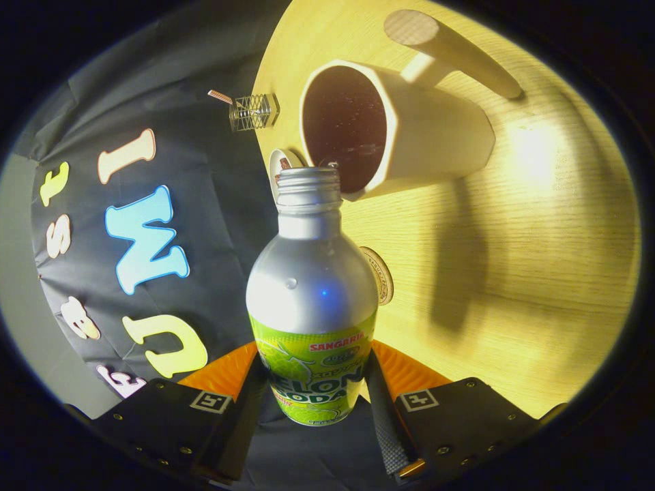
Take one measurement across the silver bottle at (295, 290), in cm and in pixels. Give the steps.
Actual size ≈ 5.9 cm
Opposite edges: (249, 278), (376, 311)
Size in the image = √((376 − 249)² + (311 − 278)²) = 131 px
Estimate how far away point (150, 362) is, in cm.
57.7
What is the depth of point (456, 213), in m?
0.178
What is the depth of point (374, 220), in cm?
29.0
